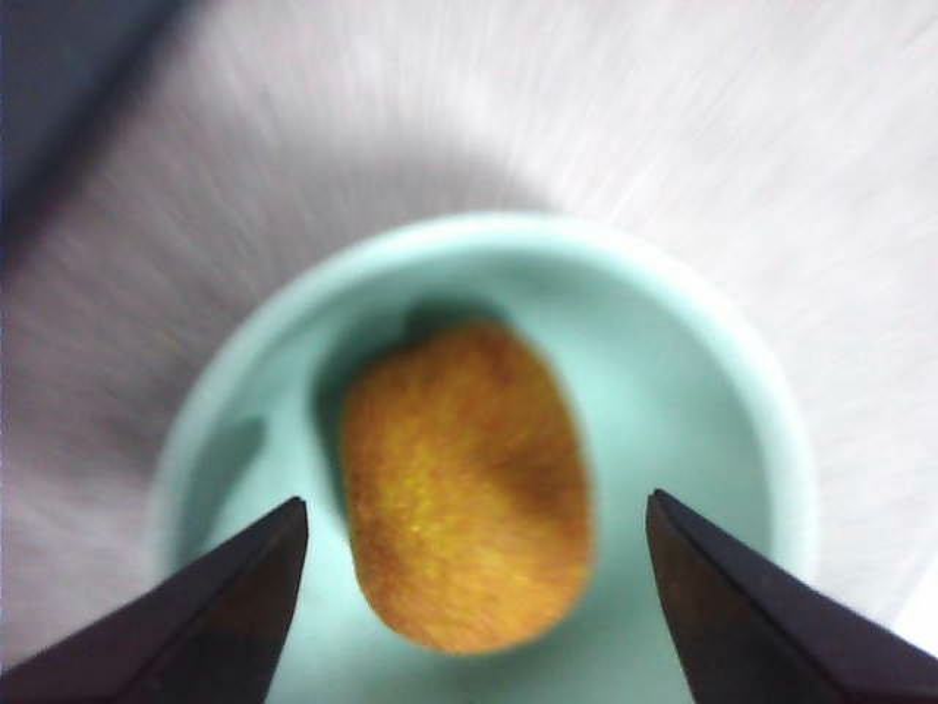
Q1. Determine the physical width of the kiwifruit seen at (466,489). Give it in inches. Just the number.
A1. 2.0

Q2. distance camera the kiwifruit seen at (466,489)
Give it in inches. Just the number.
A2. 5.1

